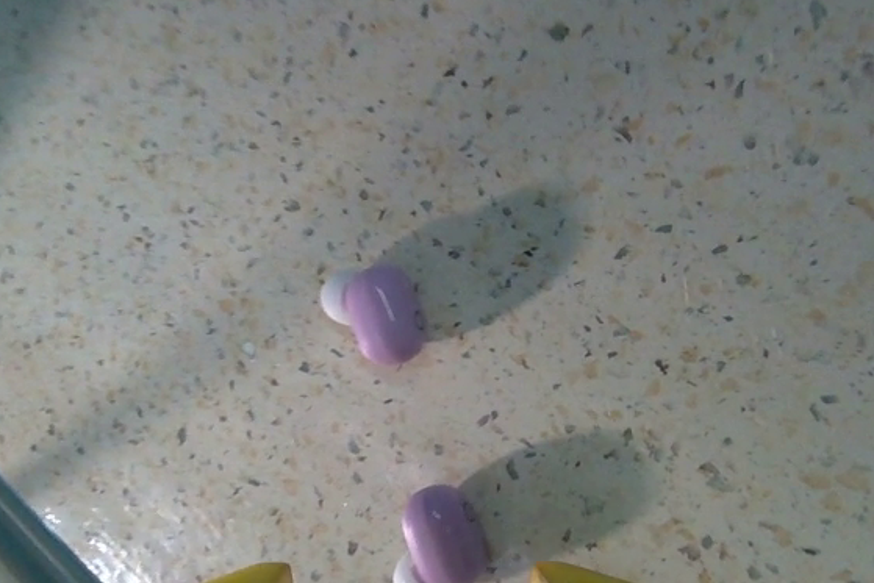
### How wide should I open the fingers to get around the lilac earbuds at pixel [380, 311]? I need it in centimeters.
Around 1.6 cm across.

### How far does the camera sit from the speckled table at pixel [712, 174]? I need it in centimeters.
10.6 cm from the camera.

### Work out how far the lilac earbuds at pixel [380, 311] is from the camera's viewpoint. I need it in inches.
I'd estimate 5.0 in.

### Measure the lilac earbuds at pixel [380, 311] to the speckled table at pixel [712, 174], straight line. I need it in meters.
Roughly 0.066 m.

